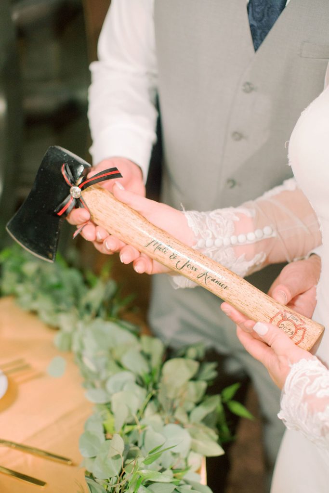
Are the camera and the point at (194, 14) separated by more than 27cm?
Yes
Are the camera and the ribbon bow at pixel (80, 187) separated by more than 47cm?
Yes
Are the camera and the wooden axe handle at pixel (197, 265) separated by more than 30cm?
Yes
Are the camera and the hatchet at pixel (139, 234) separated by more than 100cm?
No
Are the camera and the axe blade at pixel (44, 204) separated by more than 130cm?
No
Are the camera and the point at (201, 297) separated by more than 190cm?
No
